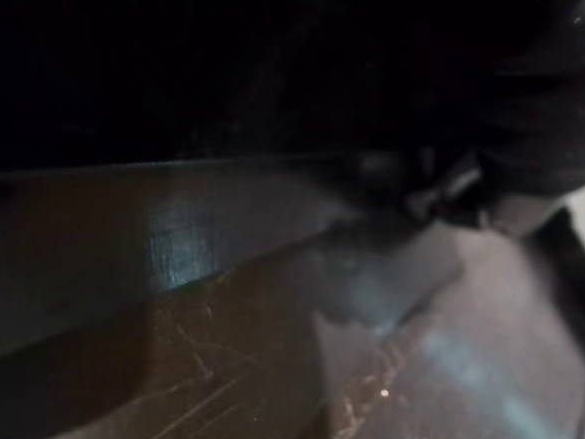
How far into the scene is the spot at (x=144, y=309), counting from the camera? Tell me briefly. Approximately 66 mm.
What's the depth to the spot at (x=227, y=436)? Tell me briefly. Looks like 70 mm.
Give the depth of the spot at (x=86, y=194) relative to the camera. Tell me briefly. Roughly 69 mm from the viewpoint.
From the spot at (x=86, y=194), how far is the spot at (x=145, y=164)? Tell me briefly. roughly 16 mm
